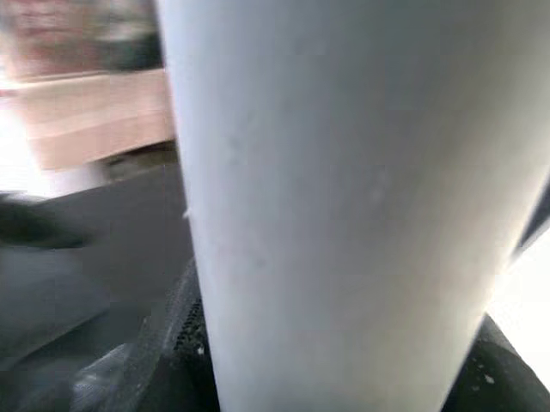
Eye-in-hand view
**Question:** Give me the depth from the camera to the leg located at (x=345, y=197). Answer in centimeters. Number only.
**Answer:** 4.5

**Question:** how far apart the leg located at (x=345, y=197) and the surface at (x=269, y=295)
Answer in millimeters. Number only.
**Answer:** 21

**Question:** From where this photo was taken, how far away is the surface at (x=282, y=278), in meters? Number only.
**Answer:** 0.053

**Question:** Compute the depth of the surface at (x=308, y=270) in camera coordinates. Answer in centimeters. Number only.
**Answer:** 5.1

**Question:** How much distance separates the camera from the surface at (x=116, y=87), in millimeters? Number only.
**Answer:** 865

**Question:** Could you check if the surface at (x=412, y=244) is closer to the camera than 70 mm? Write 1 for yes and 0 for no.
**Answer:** 1

